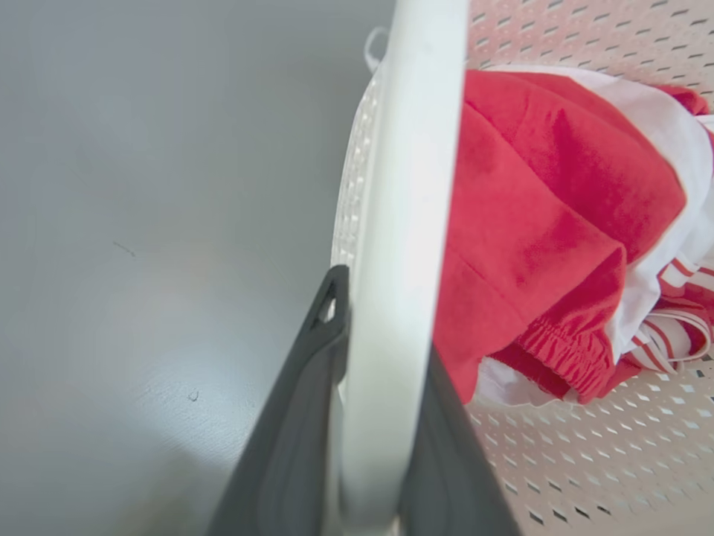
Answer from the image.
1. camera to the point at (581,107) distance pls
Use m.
~0.148 m
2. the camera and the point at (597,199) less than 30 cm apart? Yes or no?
yes
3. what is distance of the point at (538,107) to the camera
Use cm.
~14.3 cm
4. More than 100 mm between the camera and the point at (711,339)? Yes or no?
yes
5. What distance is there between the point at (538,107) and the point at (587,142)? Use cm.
~2.5 cm
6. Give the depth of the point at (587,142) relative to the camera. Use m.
~0.146 m
